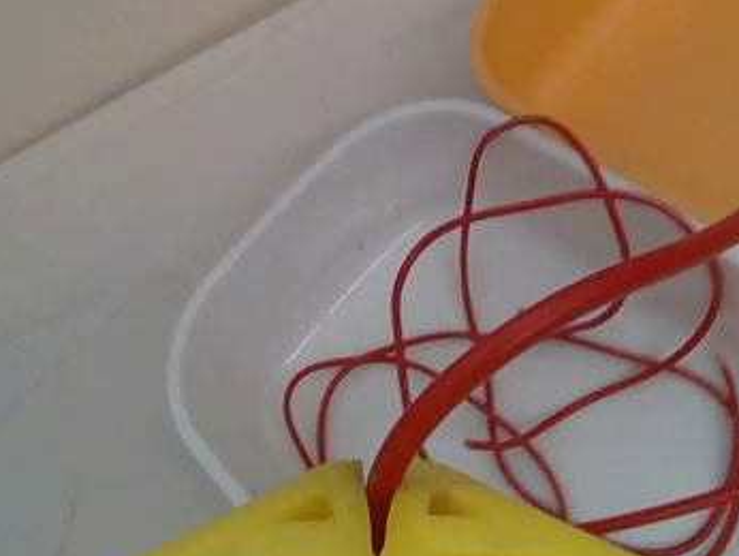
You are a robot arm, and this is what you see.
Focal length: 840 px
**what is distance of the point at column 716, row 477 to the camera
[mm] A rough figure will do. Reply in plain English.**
It's about 289 millimetres away.

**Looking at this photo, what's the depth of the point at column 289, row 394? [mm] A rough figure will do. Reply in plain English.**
347 millimetres.

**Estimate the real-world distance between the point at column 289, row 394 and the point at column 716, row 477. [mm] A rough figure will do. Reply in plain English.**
Around 161 millimetres.

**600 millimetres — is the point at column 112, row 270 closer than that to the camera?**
Yep

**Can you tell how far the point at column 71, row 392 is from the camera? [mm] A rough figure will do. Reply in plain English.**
Roughly 398 millimetres from the viewpoint.

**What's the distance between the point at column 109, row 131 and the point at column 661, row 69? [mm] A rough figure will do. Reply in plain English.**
I get 296 millimetres.

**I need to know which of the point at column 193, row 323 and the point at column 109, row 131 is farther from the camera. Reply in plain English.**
The point at column 109, row 131, by depth.

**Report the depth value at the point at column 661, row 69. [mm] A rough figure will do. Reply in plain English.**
Approximately 365 millimetres.

